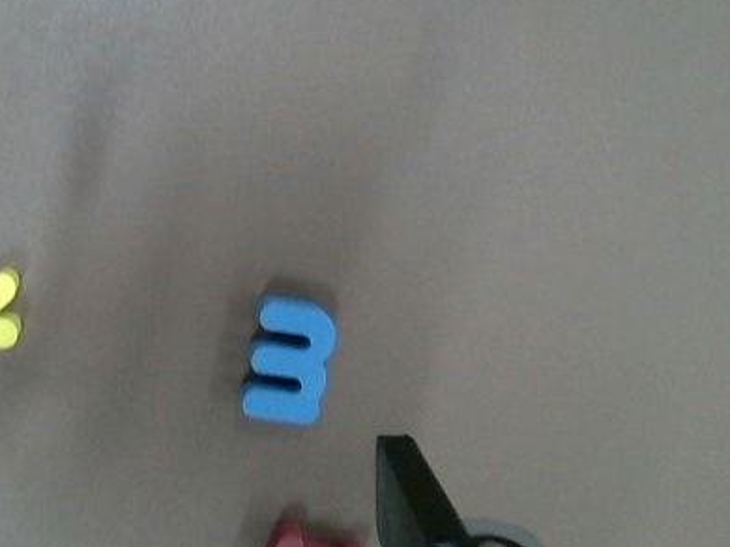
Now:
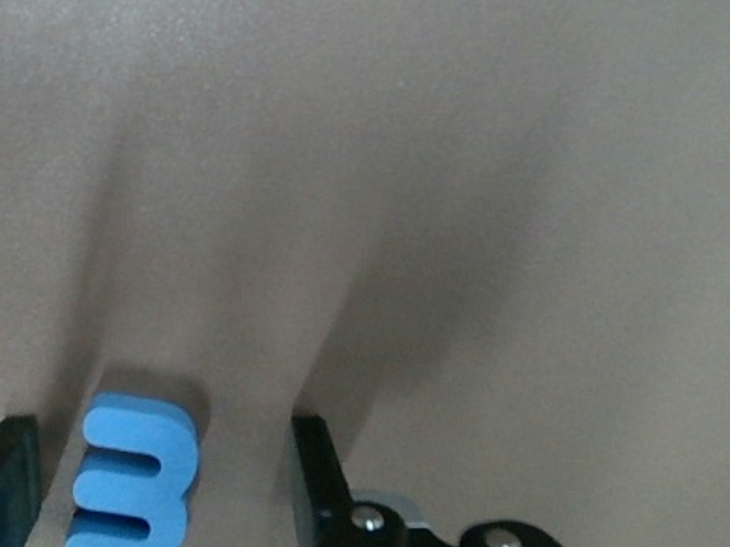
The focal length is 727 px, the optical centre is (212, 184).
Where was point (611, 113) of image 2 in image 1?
[602, 109]
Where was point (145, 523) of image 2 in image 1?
[298, 382]
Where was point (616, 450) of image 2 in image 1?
[599, 332]
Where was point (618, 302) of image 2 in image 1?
[603, 234]
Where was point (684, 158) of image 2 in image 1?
[647, 139]
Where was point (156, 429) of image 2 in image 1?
[306, 319]
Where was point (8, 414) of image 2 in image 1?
[202, 311]
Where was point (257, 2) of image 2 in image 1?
[380, 33]
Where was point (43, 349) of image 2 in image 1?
[229, 266]
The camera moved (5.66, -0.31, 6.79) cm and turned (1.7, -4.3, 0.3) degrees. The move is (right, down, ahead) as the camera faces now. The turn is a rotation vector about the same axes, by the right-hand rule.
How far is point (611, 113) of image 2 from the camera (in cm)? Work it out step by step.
Same point in image 1: (602, 109)
Lens distortion: small
Without the rotation = (602, 109) rotated by (-1.7, 4.3, -0.3) degrees = (674, 126)
Disparity in x = 674 - 611 = 63 px
Pixels from centre = 674 - 212 = 462 px
Depth = (focal length * move right - pixels from centre * move ahead) / disparity = (727 * 5.66 - 462 * 6.79) / 63 = (4114.82 - 3136.98) / 63 = 977.84 / 63 = 15.5 cm
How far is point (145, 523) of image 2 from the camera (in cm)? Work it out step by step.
Same point in image 1: (298, 382)
Lens distortion: small
Without the rotation = (298, 382) rotated by (-1.7, 4.3, -0.3) degrees = (356, 407)
Disparity in x = 356 - 145 = 211 px
Pixels from centre = 356 - 212 = 144 px
Depth = (focal length * move right - pixels from centre * move ahead) / disparity = (727 * 5.66 - 144 * 6.79) / 211 = (4114.82 - 977.76) / 211 = 3137.06 / 211 = 14.9 cm
